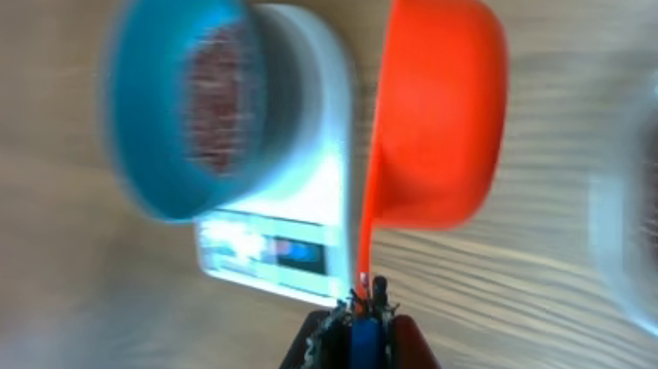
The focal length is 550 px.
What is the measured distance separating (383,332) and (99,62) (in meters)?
0.624

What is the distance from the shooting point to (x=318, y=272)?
0.407 meters

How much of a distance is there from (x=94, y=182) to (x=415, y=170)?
0.601 metres

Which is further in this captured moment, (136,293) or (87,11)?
(87,11)

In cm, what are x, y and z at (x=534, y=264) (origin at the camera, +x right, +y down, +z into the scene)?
(12.1, 4.7, 31.8)

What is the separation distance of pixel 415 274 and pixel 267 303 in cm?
15.1

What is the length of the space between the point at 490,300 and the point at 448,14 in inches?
10.00

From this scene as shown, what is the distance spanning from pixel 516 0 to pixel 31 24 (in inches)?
26.12

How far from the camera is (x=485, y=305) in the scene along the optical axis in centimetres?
34.1

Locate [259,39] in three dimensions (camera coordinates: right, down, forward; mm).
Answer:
(-40, -84, 318)

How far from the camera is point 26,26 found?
74.6 centimetres

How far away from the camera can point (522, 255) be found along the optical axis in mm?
323

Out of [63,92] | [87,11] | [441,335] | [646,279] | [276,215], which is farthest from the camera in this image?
[63,92]

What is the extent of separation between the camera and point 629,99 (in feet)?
0.904

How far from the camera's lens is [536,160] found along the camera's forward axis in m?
0.312

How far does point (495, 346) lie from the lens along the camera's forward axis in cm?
33.9

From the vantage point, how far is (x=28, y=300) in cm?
77.7

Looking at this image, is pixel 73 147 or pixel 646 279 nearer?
pixel 646 279

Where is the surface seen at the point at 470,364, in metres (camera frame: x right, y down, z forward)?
(0.090, 0.114, 0.352)

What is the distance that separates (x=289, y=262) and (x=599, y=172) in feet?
0.760

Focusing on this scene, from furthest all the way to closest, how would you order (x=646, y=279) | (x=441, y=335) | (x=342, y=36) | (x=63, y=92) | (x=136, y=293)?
1. (x=63, y=92)
2. (x=136, y=293)
3. (x=342, y=36)
4. (x=441, y=335)
5. (x=646, y=279)

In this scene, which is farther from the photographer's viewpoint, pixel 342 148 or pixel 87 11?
pixel 87 11

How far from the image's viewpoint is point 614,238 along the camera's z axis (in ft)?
0.943
